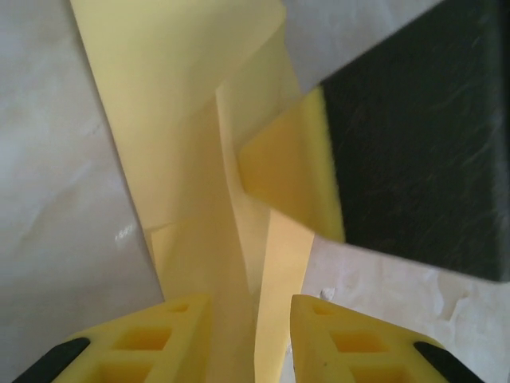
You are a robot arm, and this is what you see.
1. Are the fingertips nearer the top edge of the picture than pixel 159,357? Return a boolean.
true
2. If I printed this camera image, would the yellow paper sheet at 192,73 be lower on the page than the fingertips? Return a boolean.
false
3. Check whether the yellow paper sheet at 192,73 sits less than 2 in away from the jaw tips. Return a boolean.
false
